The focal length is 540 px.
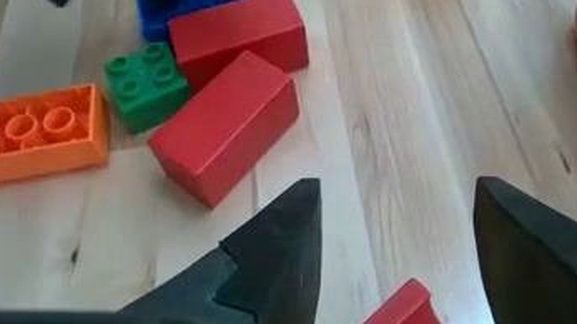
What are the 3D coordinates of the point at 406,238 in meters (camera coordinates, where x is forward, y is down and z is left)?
(0.222, 0.031, -0.049)

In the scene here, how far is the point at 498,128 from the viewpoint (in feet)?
0.80

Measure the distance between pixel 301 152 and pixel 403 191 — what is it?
0.05 metres

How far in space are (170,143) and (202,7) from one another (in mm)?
85

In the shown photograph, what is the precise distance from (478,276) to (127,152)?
0.538ft

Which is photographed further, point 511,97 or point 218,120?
point 511,97

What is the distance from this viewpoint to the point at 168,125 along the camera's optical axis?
0.739 feet

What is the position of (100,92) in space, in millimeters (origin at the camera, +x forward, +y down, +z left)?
(253, -33, 85)

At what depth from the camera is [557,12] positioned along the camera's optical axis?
0.903ft

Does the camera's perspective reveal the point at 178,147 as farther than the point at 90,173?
No

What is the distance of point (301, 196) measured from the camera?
9.5 centimetres

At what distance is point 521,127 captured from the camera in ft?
0.79

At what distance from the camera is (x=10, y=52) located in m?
0.30

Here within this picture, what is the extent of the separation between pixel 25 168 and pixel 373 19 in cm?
18.3

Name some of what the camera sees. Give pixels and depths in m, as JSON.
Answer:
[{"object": "flat orange studded brick", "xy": [24, 133], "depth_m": 0.248}]

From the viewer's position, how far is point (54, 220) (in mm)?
243

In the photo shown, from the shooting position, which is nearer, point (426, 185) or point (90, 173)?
point (426, 185)

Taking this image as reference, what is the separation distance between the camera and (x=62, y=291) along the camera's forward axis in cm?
22.6
